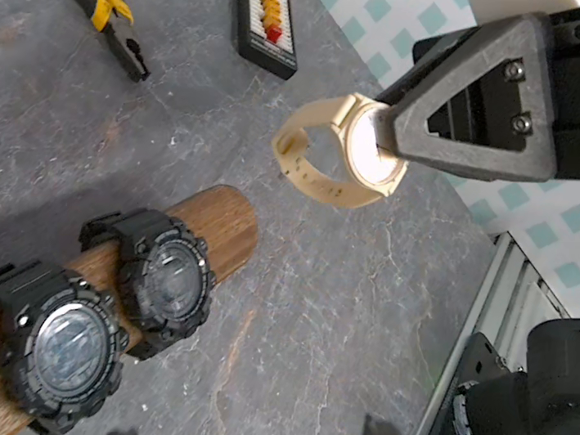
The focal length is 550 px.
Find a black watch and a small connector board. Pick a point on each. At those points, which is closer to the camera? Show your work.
Black watch: at (167, 280), depth ≈ 27.1 cm
Small connector board: at (265, 25), depth ≈ 59.8 cm
Compare the depths: 27.1 < 59.8
Closer to the camera: black watch
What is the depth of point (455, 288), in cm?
60.4
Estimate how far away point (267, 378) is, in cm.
39.6
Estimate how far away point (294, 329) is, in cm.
43.6
